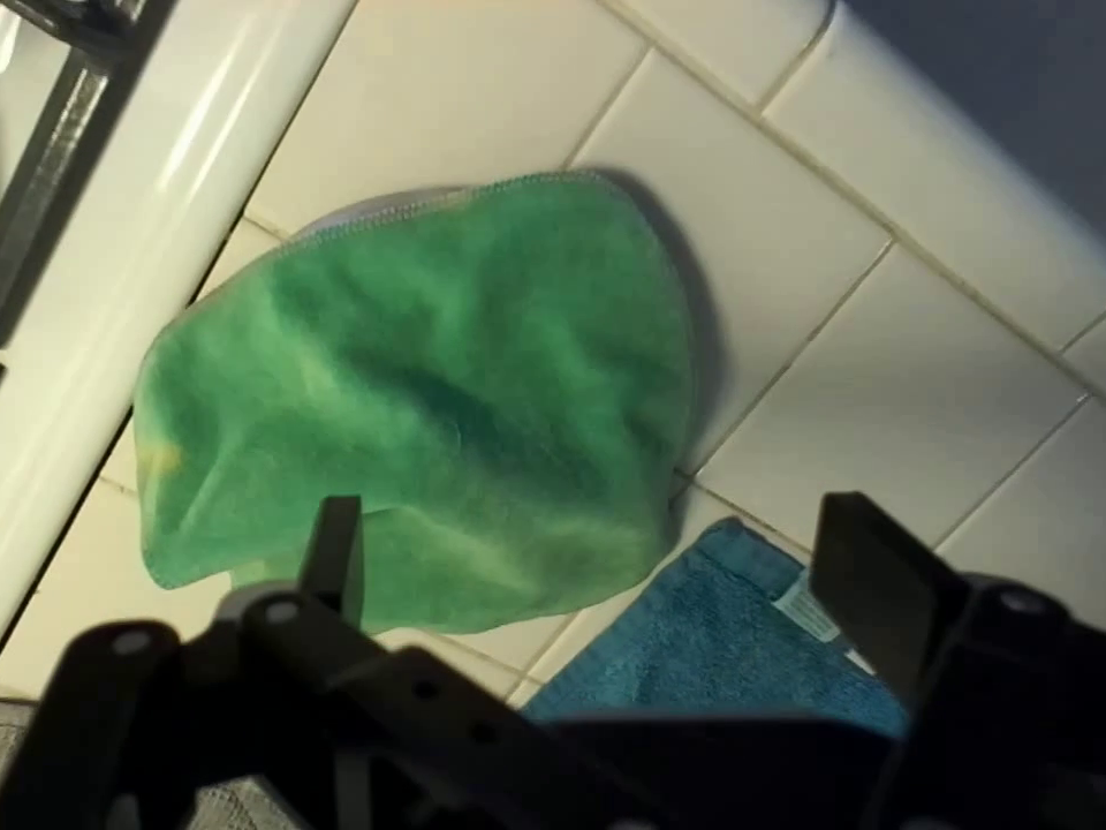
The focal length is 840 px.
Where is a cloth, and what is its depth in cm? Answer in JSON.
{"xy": [430, 393], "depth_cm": 25.4}
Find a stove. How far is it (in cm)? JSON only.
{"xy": [176, 183], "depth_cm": 27.5}
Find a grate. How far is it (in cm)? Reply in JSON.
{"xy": [59, 161], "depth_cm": 26.8}
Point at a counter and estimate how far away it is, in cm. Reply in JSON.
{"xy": [892, 393], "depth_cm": 31.5}
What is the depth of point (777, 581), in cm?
34.3
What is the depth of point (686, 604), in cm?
34.5
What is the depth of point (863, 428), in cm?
32.0
